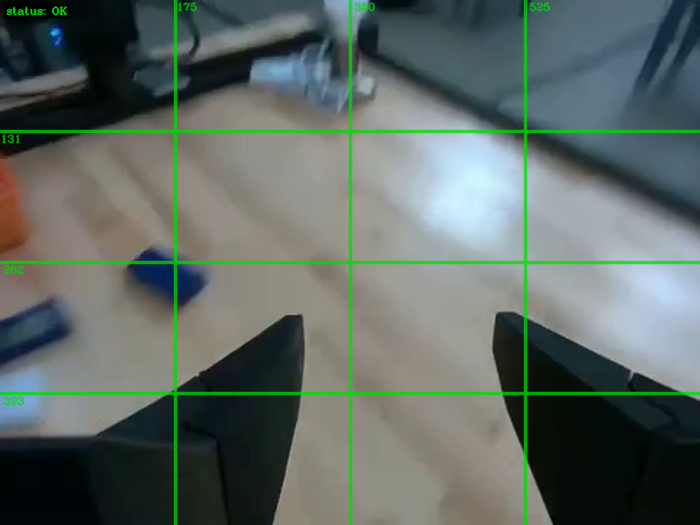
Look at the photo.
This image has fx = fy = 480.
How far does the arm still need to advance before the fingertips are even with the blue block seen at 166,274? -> 0.274 m
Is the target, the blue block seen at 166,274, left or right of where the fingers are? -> left
